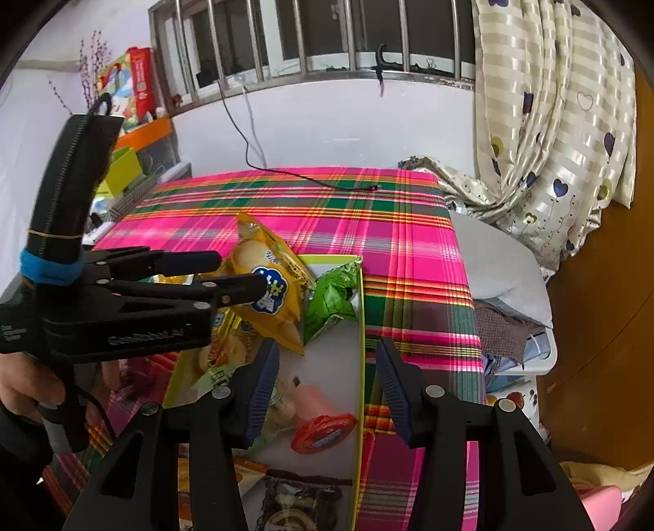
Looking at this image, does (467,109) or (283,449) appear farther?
(467,109)

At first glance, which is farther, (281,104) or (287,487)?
(281,104)

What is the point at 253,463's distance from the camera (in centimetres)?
13.2

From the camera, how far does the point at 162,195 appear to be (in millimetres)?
557

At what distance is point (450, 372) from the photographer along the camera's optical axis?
0.189 metres

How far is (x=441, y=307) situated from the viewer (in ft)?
0.784

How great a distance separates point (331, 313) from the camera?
20.3 cm

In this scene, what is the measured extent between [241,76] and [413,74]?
0.530 metres

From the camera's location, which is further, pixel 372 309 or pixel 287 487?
pixel 372 309

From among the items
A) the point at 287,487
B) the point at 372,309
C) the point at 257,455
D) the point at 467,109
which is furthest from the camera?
the point at 467,109

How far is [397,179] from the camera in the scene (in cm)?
45.6

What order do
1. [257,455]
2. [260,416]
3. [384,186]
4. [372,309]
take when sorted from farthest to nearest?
[384,186] → [372,309] → [257,455] → [260,416]

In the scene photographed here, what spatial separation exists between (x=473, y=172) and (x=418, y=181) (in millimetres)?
315

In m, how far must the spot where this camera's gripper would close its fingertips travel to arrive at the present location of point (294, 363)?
0.095

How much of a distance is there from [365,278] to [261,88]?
2.269 feet

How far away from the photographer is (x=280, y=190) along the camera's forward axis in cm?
45.6

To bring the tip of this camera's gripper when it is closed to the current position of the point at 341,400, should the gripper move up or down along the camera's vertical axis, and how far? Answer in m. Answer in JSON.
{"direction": "down", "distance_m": 0.061}

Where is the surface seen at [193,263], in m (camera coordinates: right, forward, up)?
(-0.108, 0.183, 0.012)

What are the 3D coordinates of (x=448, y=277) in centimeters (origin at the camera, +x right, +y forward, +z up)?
(14.2, 26.8, 0.1)

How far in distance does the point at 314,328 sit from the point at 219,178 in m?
0.526

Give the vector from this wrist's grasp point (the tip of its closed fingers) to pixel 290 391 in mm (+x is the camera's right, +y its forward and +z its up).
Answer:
(-25, 23, -39)

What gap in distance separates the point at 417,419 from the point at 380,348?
45 millimetres

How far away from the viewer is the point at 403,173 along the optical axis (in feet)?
1.564

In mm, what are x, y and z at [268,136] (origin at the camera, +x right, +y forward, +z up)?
(-184, 693, 448)

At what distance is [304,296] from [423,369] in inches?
4.92

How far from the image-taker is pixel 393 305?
0.815 ft

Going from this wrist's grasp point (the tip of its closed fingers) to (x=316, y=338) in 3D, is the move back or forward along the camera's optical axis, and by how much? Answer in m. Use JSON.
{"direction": "forward", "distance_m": 0.097}
